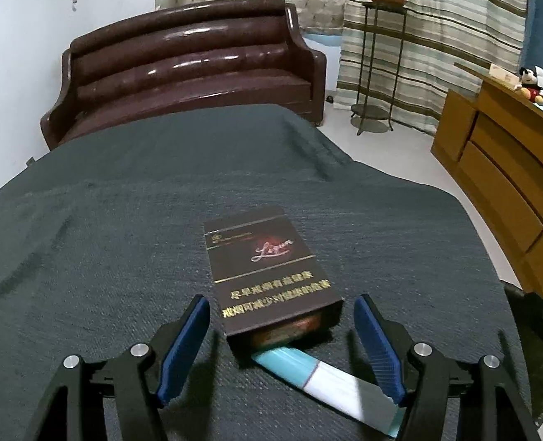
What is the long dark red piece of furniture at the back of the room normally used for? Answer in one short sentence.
It is a sofa, normally used for sitting or lounging on.
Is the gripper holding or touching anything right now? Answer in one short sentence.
It doesn't appear to be holding anything; its open fingers sit on either side of a dark brown box with gaps between.
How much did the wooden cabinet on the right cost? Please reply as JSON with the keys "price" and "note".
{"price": null, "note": "The photo doesn't show what the cabinet cost, so I can't tell."}
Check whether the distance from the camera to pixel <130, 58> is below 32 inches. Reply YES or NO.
NO.
